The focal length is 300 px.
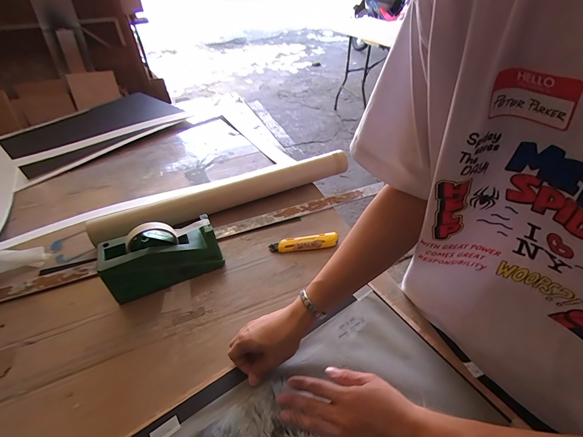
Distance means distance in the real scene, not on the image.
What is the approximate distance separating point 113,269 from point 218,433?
29.9cm

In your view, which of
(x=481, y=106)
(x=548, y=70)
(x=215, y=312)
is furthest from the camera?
(x=215, y=312)

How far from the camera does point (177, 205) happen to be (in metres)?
0.67

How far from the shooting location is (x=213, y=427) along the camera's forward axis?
394 millimetres

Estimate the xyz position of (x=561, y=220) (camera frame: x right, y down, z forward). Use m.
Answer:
(0.241, 0.002, 0.265)

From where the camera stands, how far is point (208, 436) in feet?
1.27

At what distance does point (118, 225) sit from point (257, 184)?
322 mm

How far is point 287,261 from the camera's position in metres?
0.61

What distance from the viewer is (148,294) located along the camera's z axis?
0.55m

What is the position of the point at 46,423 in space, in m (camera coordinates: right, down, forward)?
(-0.341, 0.285, 0.412)

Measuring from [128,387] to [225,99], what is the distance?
1.11 meters

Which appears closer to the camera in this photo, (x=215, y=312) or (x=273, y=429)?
(x=273, y=429)

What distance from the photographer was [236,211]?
0.72 metres

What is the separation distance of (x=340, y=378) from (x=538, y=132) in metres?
0.35

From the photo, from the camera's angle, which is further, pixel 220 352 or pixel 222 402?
pixel 220 352

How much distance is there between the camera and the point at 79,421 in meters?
0.41

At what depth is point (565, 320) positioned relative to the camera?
32.4cm

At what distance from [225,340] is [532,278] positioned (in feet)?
1.40

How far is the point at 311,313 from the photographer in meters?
0.40

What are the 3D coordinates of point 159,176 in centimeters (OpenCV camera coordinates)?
(-38.3, -12.2, 85.9)

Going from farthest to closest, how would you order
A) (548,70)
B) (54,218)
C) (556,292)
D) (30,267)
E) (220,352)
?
(54,218) > (30,267) > (220,352) > (556,292) > (548,70)

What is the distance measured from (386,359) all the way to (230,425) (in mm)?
241

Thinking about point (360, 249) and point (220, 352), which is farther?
point (220, 352)
